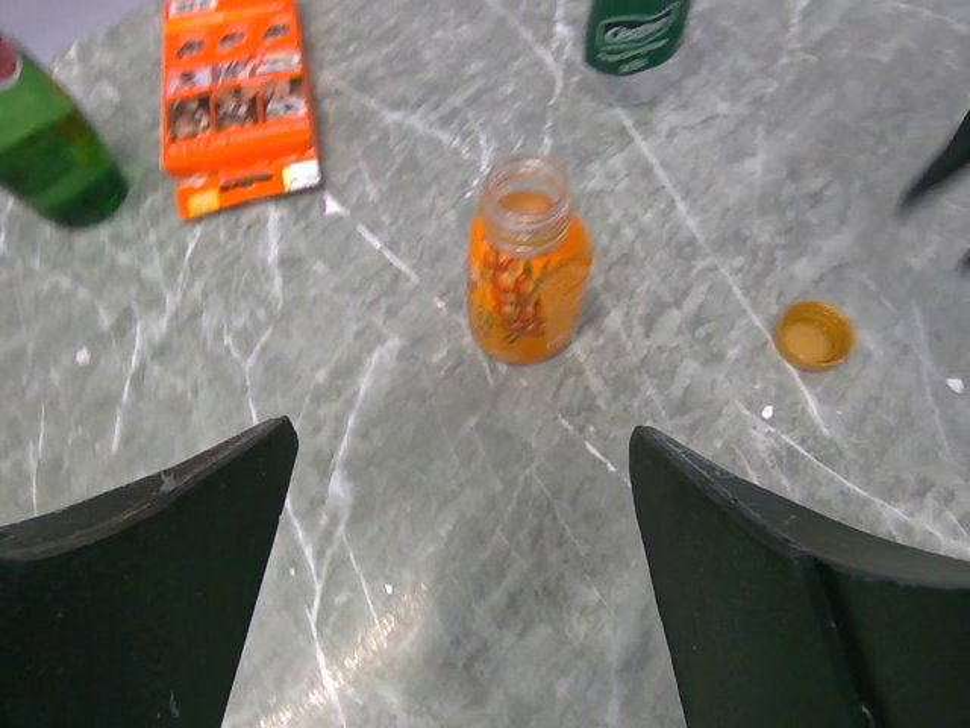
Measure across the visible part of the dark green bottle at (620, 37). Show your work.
Real size ≈ 6.4 cm
Opposite edges: (585, 37), (681, 37)
Apparent size = 681 - 585 = 96 px
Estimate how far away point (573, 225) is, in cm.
27.0
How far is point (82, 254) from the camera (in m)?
0.386
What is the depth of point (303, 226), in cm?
38.8
